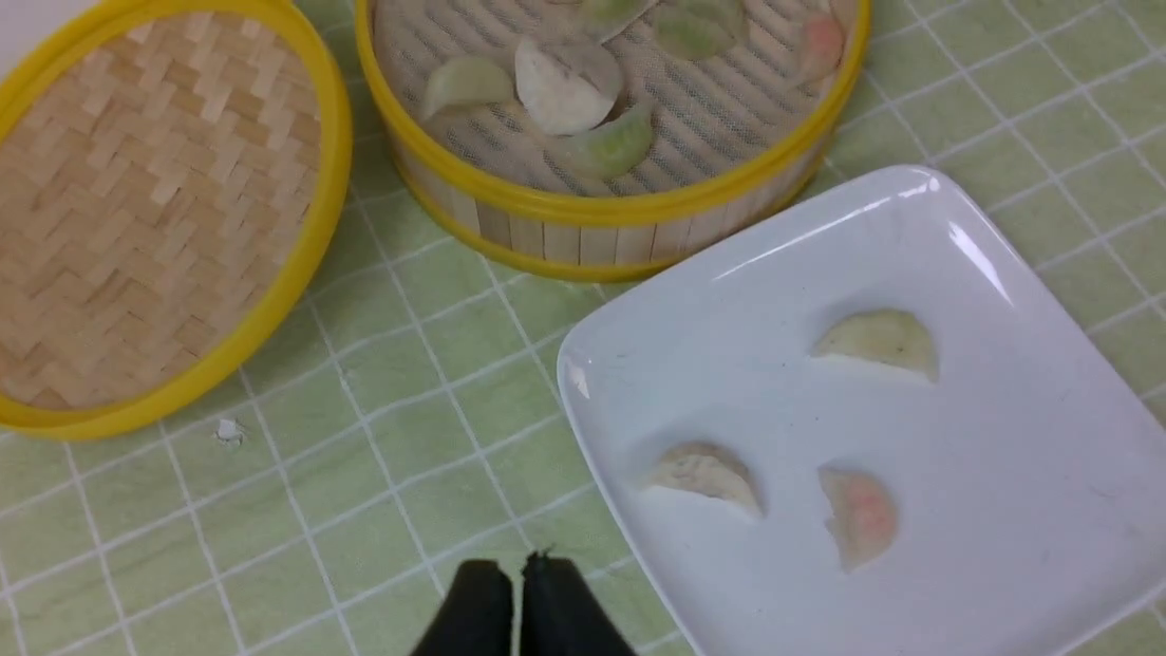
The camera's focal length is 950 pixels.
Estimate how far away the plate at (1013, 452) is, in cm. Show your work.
Real span ≈ 23.7 cm
Opposite edges: (651, 581), (1087, 339)
Apparent span = √((1087 − 651)² + (581 − 339)²) = 499 px
Depth = focal length × real span ÷ apparent span = 950 × 23.7 ÷ 499 = 45.1 cm
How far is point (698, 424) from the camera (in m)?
0.47
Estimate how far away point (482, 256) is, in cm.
51.3
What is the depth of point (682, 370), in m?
0.47
